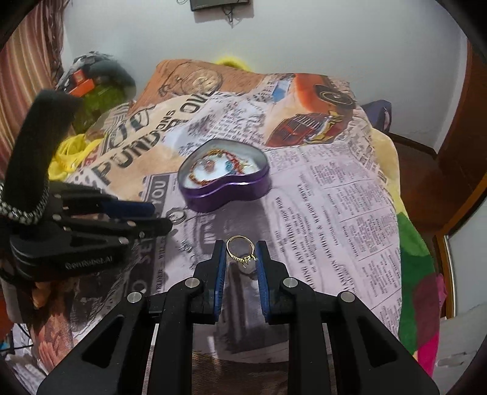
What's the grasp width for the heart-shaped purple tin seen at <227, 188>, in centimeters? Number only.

9.6

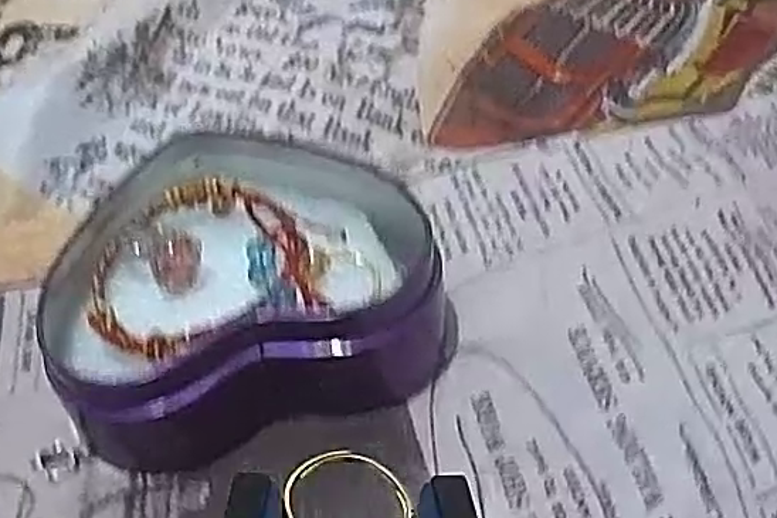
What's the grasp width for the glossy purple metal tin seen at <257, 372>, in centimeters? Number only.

9.8

